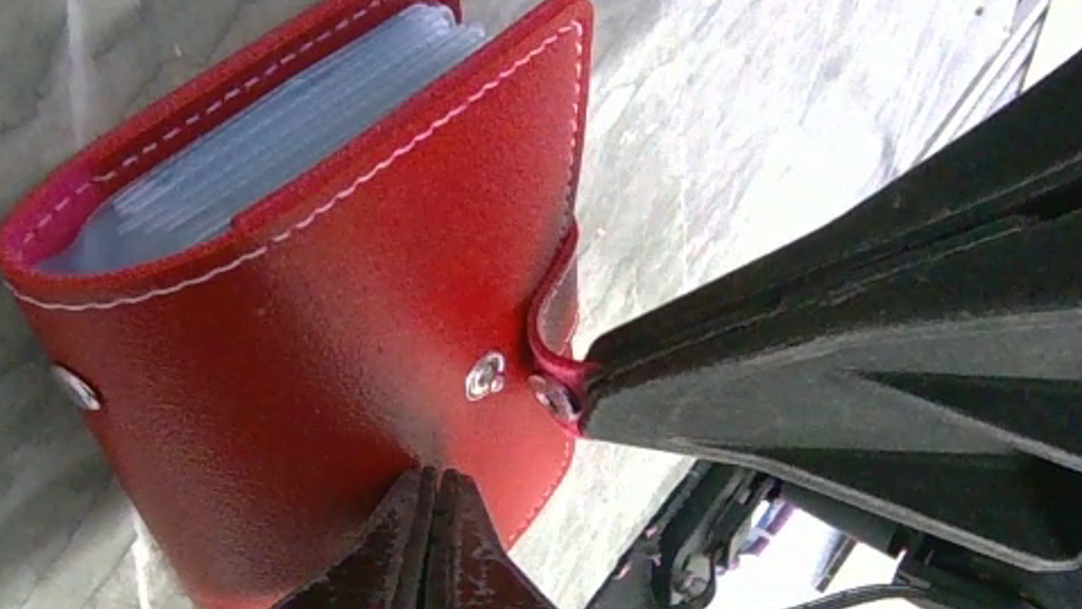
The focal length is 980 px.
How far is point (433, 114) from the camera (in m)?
0.11
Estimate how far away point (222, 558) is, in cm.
12.8
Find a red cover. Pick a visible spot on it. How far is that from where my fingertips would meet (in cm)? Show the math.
Where the fingertips would meet: pixel (439, 490), depth ≈ 14.9 cm
Red cover: pixel (272, 352), depth ≈ 10.7 cm
Forward = object depth − fingertip depth = 10.7 − 14.9 = -4.2 cm
Right of the fingertips ≈ -1.7 cm
Down from the fingertips ≈ -2.0 cm
Total distance = √(forward² + right² + down²) = √((-4.2)² + (-1.7)² + (-2.0)²) = 5.0 cm
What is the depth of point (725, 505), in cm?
38.5
